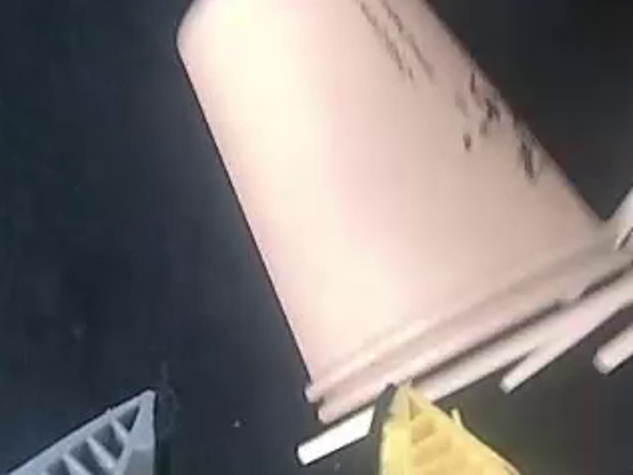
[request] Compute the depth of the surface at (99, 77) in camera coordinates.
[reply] 24.7 cm from the camera.
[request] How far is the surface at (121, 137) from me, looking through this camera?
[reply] It's 24.6 cm away.
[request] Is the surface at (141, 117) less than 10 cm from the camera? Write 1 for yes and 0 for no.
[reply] 0
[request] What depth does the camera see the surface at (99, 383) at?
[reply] Maybe 24.5 cm.
